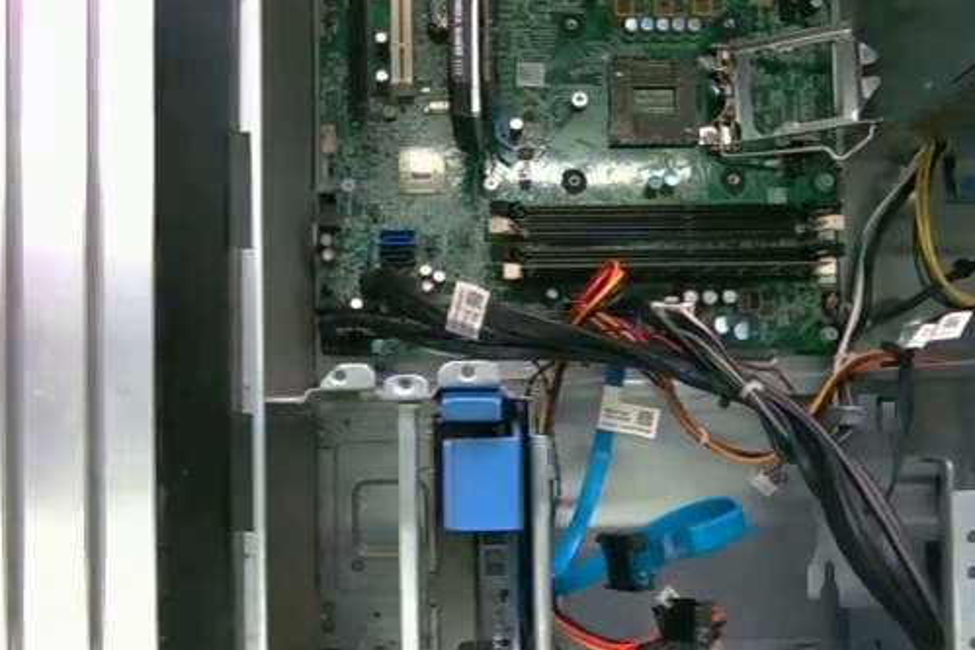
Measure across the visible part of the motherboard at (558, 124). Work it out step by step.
Real span: about 23.5 cm
Endpoints: (320, 123), (837, 127)
Span in the image = sqrt((837 - 320)^2 + (127 - 123)^2) = 517 px
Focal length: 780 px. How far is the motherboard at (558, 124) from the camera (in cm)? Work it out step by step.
Depth = focal length * real span / span in the image = 780 * 23.5 / 517 = 35.5 cm
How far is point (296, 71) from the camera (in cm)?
32.8
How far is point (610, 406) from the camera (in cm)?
32.0
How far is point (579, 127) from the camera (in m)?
0.36
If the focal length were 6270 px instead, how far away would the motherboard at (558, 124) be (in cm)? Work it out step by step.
Depth = focal length * real span / span in the image = 6270 * 23.5 / 517 = 285.0 cm
